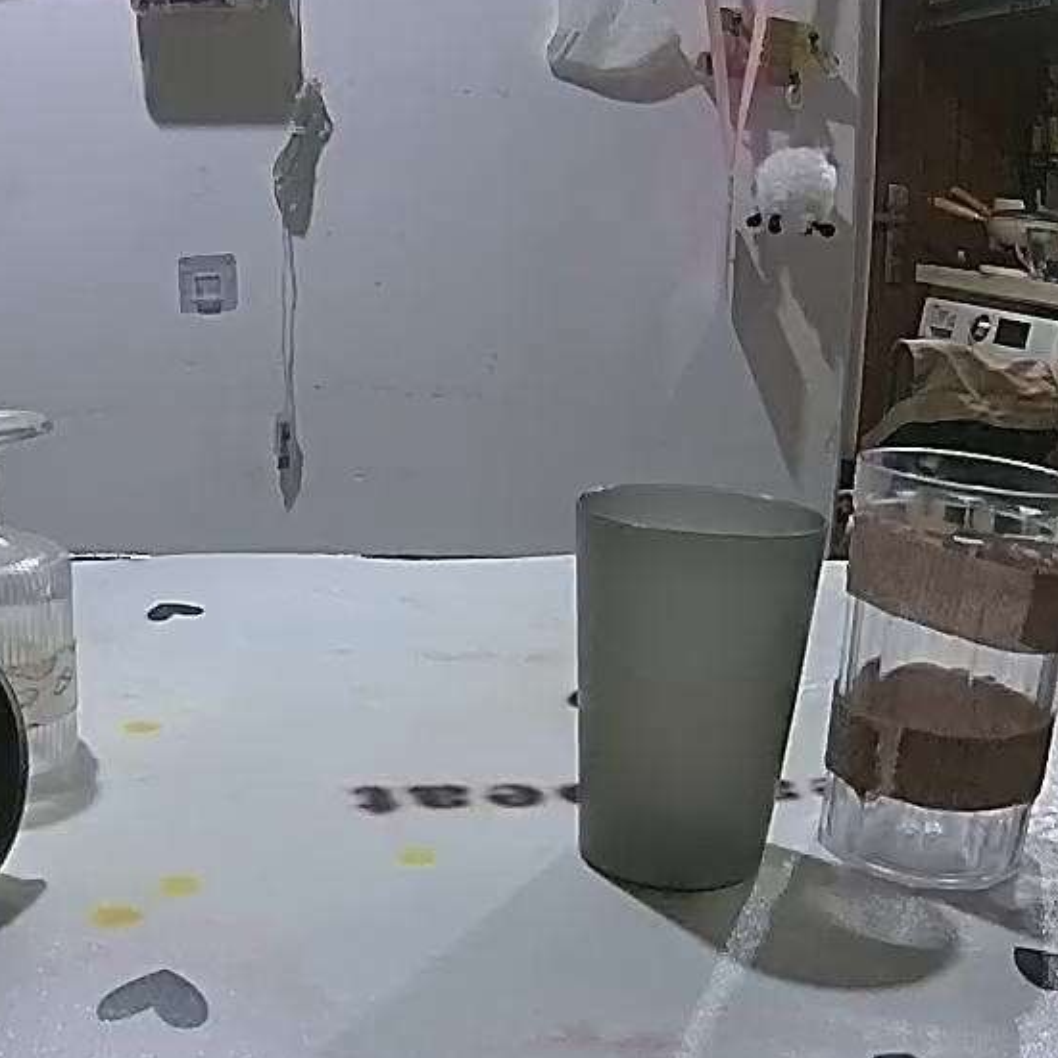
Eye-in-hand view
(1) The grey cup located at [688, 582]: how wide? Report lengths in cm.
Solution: 6 cm
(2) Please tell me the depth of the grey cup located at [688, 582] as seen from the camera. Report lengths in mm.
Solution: 387 mm
